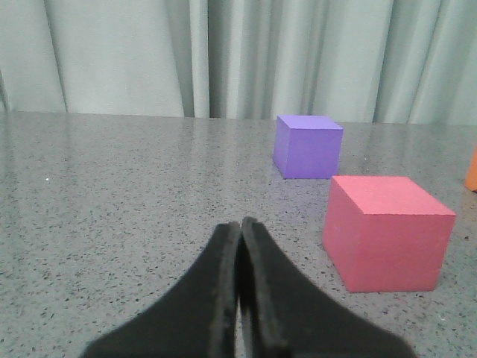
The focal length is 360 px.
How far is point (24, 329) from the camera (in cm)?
19.9
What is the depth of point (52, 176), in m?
0.385
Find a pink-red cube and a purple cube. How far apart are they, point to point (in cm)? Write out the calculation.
Pink-red cube: at (386, 233), depth ~ 22.7 cm
Purple cube: at (307, 139), depth ~ 39.8 cm
Offset across the image ~ 7.0 cm
Depth offset = 39.8 - 22.7 = 17.1 cm
Straight-line distance = sqrt(offset across the image**2 + depth offset**2) = sqrt(7.0**2 + 17.1**2) = 18.5 cm
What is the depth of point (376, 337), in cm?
6.1
